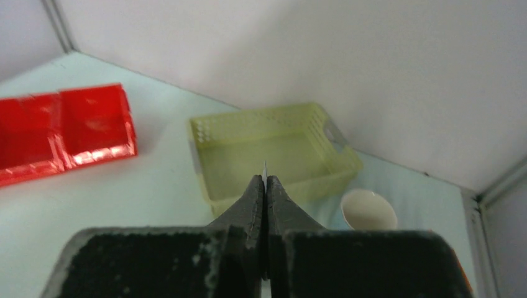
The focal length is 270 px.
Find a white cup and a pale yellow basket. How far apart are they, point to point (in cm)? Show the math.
White cup: at (366, 213), depth ~ 41.7 cm
Pale yellow basket: at (288, 136), depth ~ 63.9 cm
Gap across the image ~ 17.0 cm
Depth gap = 63.9 - 41.7 = 22.2 cm
Total distance = sqrt(gap across the image**2 + depth gap**2) = sqrt(17.0**2 + 22.2**2) = 28.0 cm
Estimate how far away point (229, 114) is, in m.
0.549
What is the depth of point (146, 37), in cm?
68.1
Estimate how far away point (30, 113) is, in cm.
53.1
